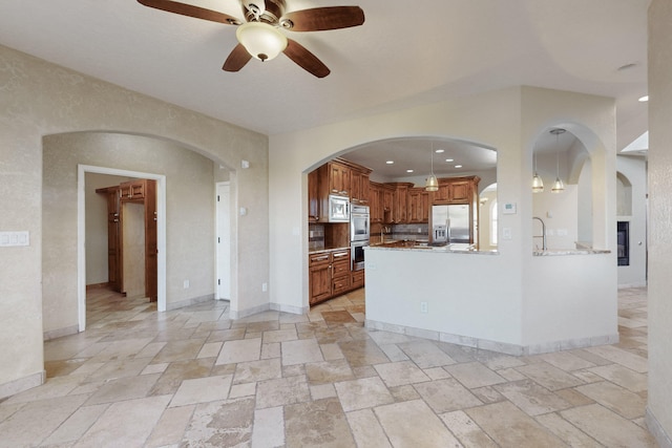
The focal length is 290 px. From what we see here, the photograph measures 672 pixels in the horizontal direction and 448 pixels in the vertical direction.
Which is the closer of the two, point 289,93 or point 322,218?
point 289,93

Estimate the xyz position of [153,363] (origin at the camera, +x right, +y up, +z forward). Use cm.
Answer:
(-179, -137, 284)

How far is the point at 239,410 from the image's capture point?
2.10 metres

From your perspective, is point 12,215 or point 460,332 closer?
point 12,215

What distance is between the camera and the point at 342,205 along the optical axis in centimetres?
560

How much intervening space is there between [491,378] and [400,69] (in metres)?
2.87

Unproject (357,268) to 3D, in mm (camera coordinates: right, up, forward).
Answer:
(450, -922, 6039)

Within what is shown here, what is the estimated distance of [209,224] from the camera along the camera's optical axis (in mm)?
5305

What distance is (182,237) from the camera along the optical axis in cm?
486

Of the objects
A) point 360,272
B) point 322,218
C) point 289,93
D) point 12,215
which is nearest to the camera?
point 12,215

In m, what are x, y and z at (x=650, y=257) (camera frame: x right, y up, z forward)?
(2.05, -0.22, 1.88)

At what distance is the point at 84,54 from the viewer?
7.95ft

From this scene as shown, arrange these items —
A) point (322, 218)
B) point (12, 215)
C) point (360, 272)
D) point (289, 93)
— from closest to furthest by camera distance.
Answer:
1. point (12, 215)
2. point (289, 93)
3. point (322, 218)
4. point (360, 272)

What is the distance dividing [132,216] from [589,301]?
7.60 meters

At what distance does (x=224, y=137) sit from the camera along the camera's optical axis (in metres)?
4.05

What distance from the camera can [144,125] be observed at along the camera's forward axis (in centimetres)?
318

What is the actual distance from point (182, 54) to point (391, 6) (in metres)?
1.73

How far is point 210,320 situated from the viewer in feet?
13.6

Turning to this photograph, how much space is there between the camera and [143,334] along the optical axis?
3631 mm

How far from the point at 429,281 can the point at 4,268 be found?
13.0 feet

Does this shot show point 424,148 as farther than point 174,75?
Yes

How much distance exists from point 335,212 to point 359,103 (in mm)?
2347

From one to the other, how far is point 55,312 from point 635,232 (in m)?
10.0
